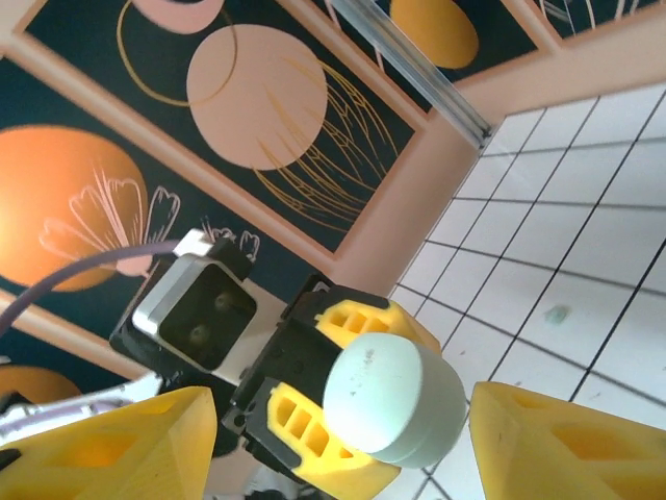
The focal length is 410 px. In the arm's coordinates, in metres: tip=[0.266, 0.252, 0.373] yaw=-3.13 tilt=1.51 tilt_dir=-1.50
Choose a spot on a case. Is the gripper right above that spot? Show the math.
Case: pixel (394, 400)
Spot straight below the gripper: below the image
Offset right in the image ≈ -0.008 m
Offset up in the image ≈ 0.022 m
Image right, in the arm's axes = (cos(yaw), sin(yaw)) = (cos(-3.13), sin(-3.13)) = (-1.000, -0.012)
Image up, in the arm's axes = (-sin(yaw), cos(yaw)) = (0.012, -1.000)
Move = offset right × image right + offset up × image up = -0.008 × (-1.000, -0.012) + 0.022 × (0.012, -1.000) = (0.008, -0.022) m
Target = tip + move = (0.266, 0.252) + (0.008, -0.022) = (0.274, 0.230) m
Distance to move = √(0.008² + (-0.022)²) = 0.023 m
Lined up (within 0.02 m)? 0.023 ≥ 0.02, so no
